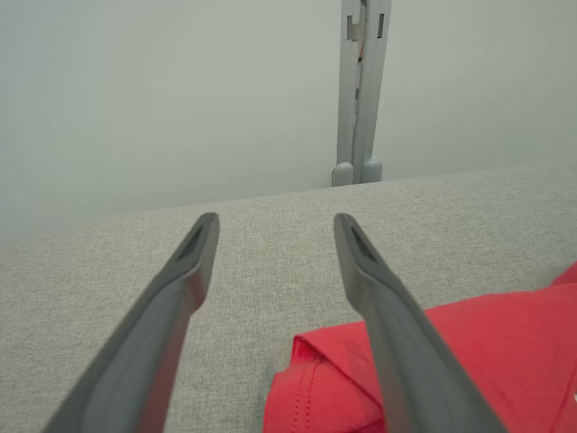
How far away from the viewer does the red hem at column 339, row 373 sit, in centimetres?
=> Depth: 13.8 centimetres.
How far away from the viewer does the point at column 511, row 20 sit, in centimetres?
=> Depth: 47.9 centimetres.
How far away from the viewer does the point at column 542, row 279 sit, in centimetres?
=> Depth: 20.4 centimetres.
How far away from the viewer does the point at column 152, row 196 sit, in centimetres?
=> Depth: 57.1 centimetres.
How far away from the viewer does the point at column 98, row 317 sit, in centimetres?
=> Depth: 20.1 centimetres.
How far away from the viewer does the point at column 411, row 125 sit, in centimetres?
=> Depth: 57.5 centimetres.
